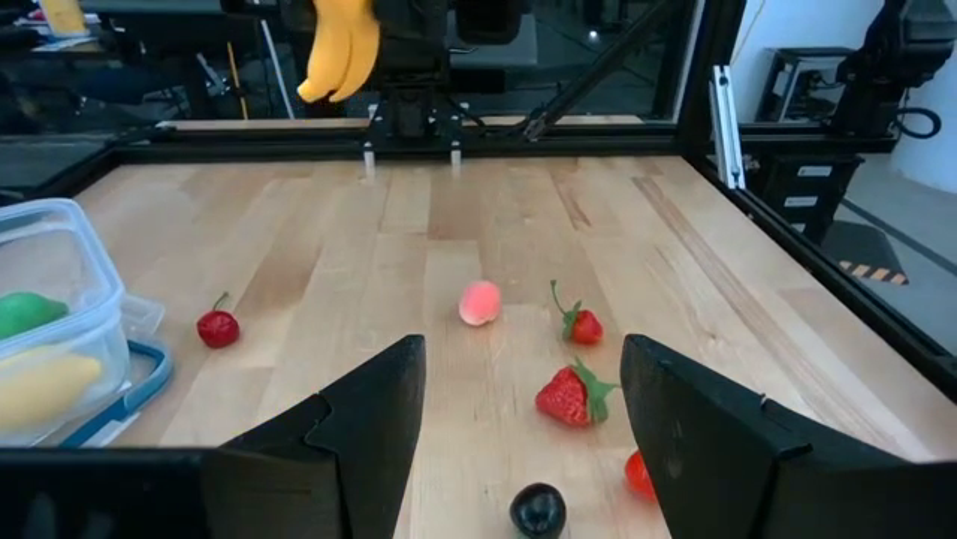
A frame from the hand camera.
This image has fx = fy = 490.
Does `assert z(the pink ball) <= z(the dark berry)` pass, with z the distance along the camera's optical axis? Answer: no
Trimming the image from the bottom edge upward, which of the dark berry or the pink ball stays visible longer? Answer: the pink ball
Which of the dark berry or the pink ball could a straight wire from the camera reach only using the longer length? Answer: the pink ball
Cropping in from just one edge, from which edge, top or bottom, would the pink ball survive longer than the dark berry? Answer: bottom
